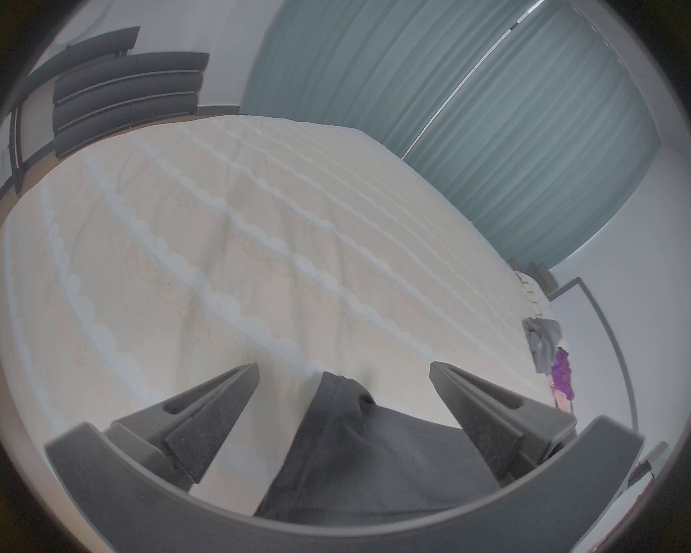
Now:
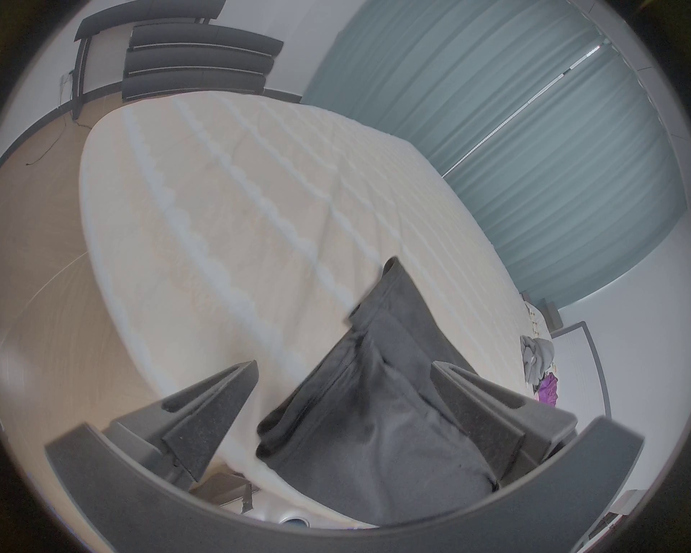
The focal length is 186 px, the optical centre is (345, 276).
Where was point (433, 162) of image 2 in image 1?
[389, 146]
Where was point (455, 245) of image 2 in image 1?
[431, 247]
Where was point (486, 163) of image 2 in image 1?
[446, 136]
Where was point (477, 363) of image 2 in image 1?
hidden
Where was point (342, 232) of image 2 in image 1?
[222, 335]
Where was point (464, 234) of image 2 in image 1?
[440, 224]
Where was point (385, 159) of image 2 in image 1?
[323, 157]
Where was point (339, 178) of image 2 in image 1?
[227, 218]
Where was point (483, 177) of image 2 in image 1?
[446, 151]
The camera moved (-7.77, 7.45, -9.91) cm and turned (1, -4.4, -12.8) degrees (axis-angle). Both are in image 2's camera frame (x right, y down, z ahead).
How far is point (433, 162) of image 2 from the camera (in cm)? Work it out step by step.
Same point in image 1: (389, 146)
Lens distortion: too large to triangulate
Depth by eye ≈ 127.8 cm
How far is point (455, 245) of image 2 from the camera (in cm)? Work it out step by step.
Same point in image 1: (431, 247)
Lens distortion: too large to triangulate
Depth by eye ≈ 45.7 cm
